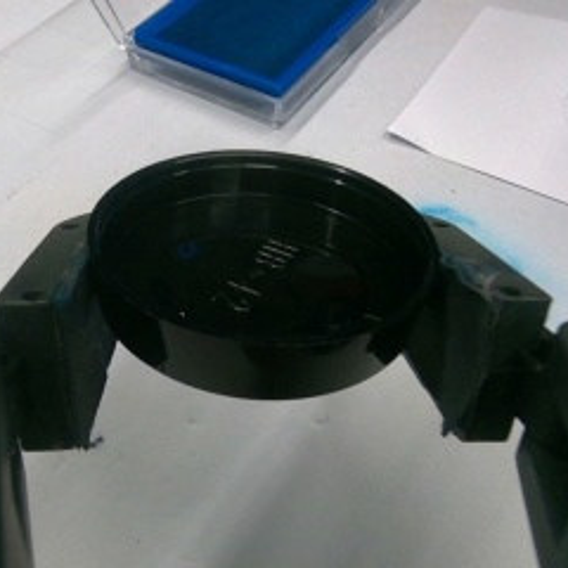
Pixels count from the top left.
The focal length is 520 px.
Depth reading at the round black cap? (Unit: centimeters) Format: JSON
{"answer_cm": 9.6}
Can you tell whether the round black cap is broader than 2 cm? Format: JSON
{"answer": true}
